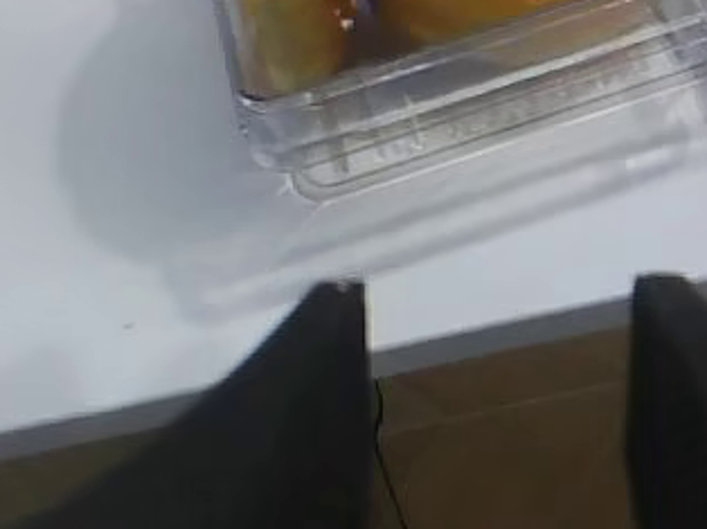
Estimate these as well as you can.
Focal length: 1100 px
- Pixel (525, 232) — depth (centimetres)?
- Estimated at 29.1 cm.
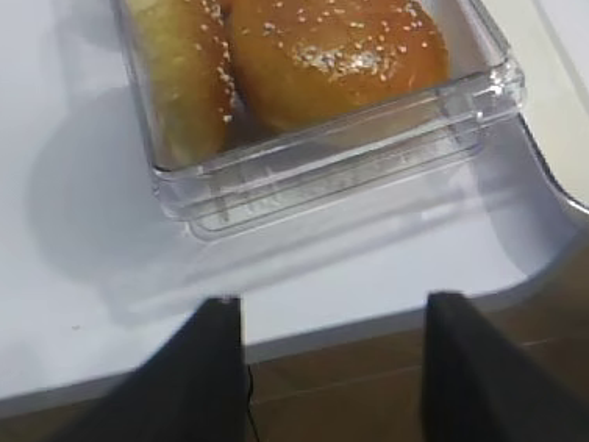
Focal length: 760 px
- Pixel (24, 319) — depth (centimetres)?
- Estimated at 29.3 cm.
